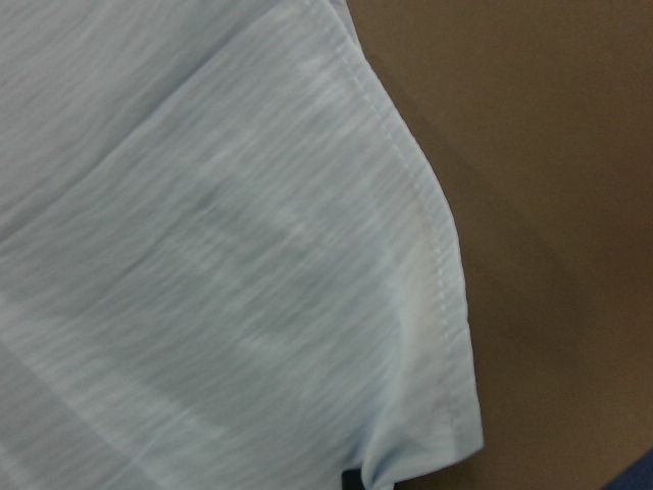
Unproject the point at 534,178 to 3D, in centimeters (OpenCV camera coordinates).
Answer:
(6.7, -2.1, 15.3)

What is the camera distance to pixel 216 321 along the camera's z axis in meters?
0.148

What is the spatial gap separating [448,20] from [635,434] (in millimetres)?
146

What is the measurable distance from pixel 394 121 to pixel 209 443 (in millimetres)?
119

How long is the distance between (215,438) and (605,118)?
0.530 feet

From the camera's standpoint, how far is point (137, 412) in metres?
0.149

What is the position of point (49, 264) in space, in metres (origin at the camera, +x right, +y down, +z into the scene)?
(-0.091, 0.007, 0.153)

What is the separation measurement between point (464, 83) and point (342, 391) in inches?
4.23

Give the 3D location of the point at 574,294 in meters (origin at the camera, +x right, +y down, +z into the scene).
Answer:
(0.079, 0.016, 0.150)

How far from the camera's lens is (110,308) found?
151 millimetres

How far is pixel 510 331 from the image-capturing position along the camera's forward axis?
150 mm

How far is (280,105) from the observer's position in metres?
0.155

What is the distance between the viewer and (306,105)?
0.155m

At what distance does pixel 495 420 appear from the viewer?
14.8 centimetres

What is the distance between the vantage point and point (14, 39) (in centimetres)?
15.8

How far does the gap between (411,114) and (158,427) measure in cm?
12.9

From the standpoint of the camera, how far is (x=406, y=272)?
0.150 m

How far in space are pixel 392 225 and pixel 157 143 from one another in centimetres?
8.1
